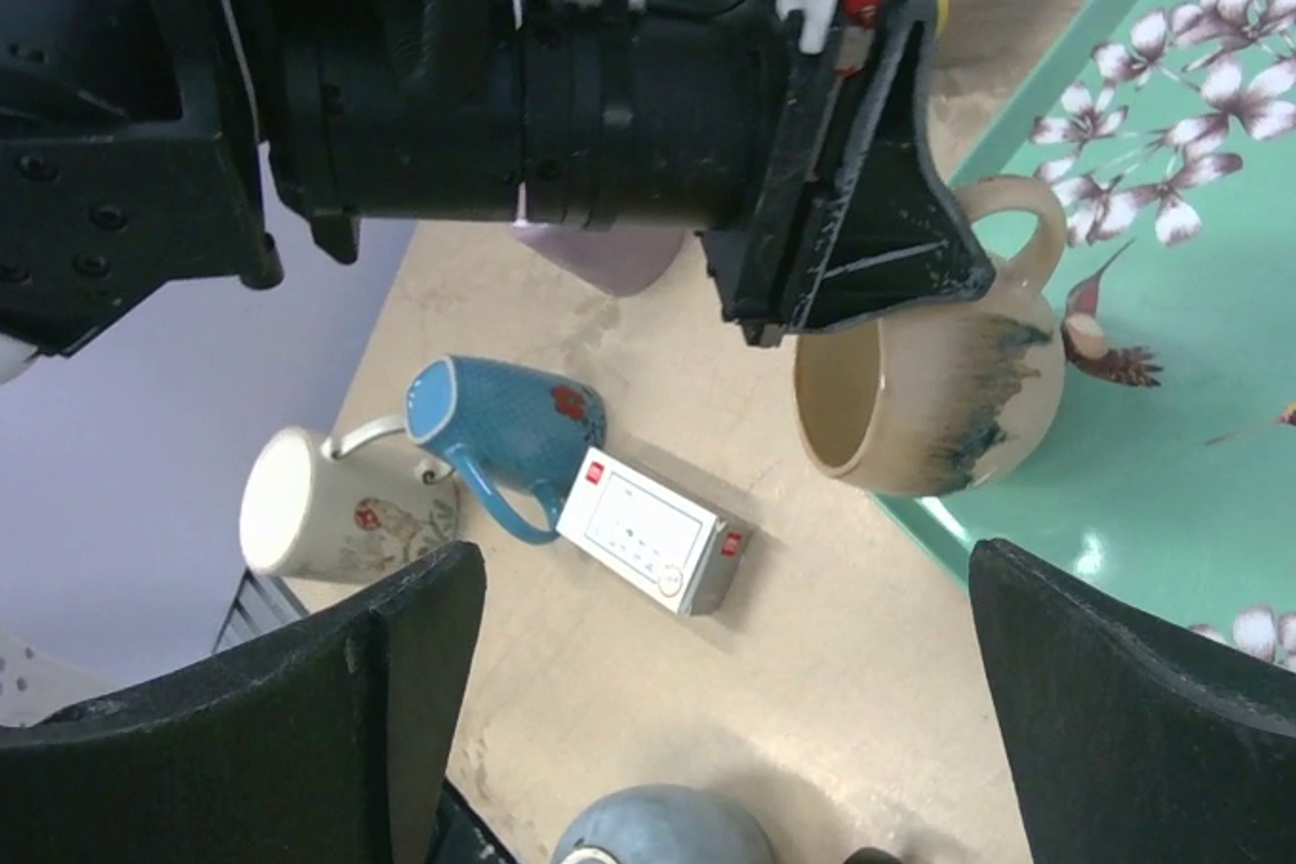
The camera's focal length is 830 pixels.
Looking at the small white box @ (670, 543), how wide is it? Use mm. around 55 mm
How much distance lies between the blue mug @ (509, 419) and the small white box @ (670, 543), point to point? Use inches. around 5.1 in
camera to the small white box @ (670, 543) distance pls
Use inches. around 17.1 in
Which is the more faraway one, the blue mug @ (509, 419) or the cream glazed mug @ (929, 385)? the blue mug
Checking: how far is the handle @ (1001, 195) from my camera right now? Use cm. around 26.6 cm
